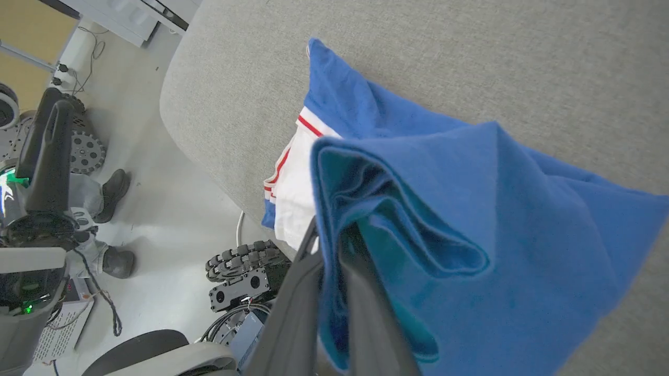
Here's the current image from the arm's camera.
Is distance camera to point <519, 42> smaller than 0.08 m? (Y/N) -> N.
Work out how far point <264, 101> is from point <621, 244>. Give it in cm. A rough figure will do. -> 36 cm.
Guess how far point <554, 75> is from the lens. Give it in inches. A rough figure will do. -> 7 in.
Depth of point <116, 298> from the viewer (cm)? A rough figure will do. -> 111 cm.
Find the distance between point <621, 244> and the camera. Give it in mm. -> 144 mm.
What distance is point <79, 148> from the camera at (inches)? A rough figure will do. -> 50 in.
